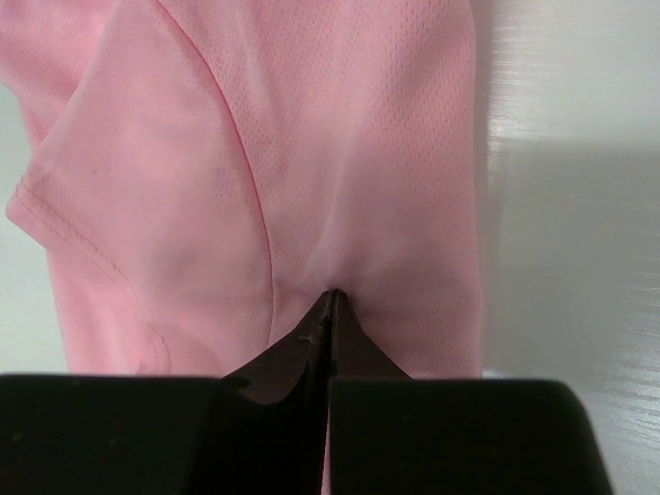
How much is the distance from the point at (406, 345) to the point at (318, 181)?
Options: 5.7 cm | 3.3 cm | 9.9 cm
5.7 cm
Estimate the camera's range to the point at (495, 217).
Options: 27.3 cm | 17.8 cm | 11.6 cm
11.6 cm
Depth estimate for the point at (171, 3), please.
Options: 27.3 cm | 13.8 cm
13.8 cm
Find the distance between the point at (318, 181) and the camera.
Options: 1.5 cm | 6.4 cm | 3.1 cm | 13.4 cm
13.4 cm
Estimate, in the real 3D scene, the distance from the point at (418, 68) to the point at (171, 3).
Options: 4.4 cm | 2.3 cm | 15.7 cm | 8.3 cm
8.3 cm
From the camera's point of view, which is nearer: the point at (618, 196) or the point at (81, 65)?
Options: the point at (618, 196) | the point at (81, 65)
the point at (618, 196)
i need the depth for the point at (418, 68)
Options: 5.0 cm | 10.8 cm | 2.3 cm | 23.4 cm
10.8 cm
